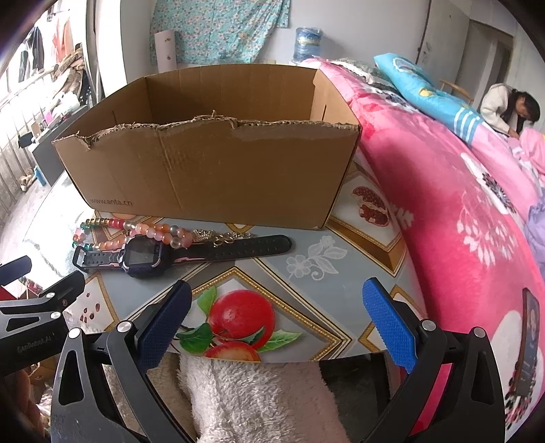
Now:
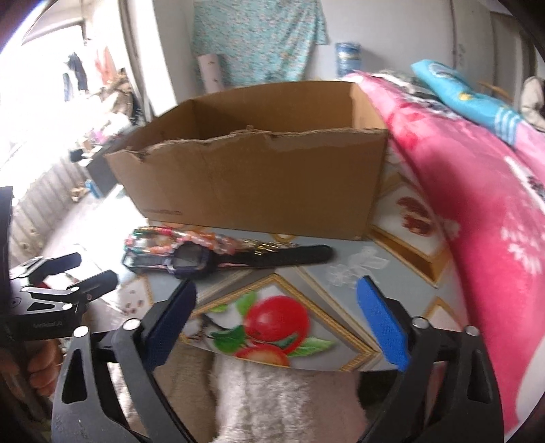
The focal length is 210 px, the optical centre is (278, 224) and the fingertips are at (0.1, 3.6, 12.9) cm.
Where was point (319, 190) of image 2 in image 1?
[281, 181]
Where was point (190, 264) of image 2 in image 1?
[145, 260]
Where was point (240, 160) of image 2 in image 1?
[200, 148]
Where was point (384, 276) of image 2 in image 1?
[343, 266]
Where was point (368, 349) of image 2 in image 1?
[335, 338]
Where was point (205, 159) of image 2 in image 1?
[162, 146]
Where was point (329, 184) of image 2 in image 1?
[293, 176]
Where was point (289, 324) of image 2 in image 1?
[255, 319]
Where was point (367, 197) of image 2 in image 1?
[332, 190]
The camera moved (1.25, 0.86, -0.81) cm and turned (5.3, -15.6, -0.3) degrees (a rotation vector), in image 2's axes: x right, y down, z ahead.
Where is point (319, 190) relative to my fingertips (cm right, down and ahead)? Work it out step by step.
Match in image 1: (281, 181)
Lens distortion: small
Without the rotation = (281, 181) rotated by (-5.3, 15.6, 0.3) degrees = (340, 200)
Shift in x = 340 - 319 = 21 px
Pixels from centre = 340 - 278 = 62 px
Depth = (focal length · move right - pixels from centre · move ahead) / shift = (210 · 1.25 - 62 · (-0.81)) / 21 = (262.5 - (-50.22)) / 21 = 312.72 / 21 = 14.9 cm
Right of the camera = (x - centre x) · depth / focal length = (319 - 278) · 14.9 / 210 = 2.9 cm
Down from the camera = (y - centre y) · depth / focal length = (190 - 224) · 14.9 / 210 = -2.4 cm
From the fingertips = (right, down, depth) - fingertips = (2.9, -2.4, 14.9) - (0.1, 3.6, 12.9) = (2.8, -6.0, 2.0) cm
Would closing now pinch that exact spot? no
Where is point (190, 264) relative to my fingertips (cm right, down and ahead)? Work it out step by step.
Match in image 1: (145, 260)
Lens distortion: too large to triangulate
Depth by eye ≈ 18.1 cm
Right of the camera ≈ -8.3 cm
Down from the camera ≈ 3.7 cm
From the fingertips = (right, down, depth) - fingertips = (-8.3, 3.7, 18.1) - (0.1, 3.6, 12.9) = (-8.4, 0.1, 5.2) cm
Would closing now pinch that exact spot? no
